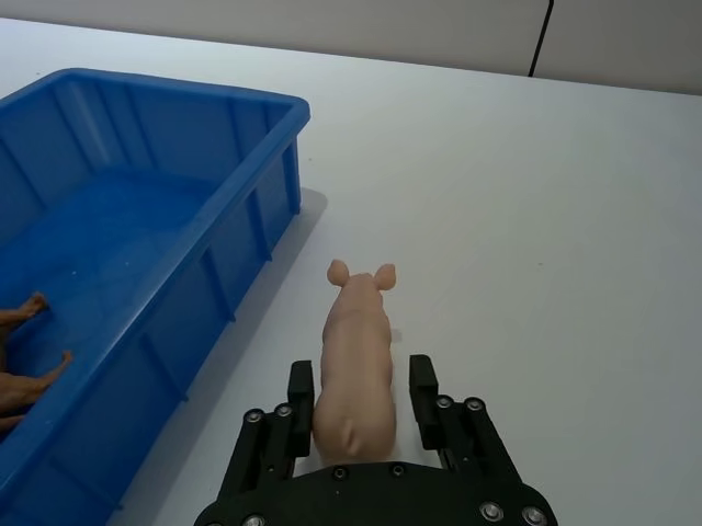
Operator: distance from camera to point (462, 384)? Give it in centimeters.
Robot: Maybe 20.4 centimeters.
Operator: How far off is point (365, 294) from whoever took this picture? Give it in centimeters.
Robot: Point (365, 294) sits about 18.2 centimeters away.
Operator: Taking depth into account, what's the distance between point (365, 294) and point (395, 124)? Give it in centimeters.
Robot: approx 23.6 centimeters
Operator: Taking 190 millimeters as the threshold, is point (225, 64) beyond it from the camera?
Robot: Yes
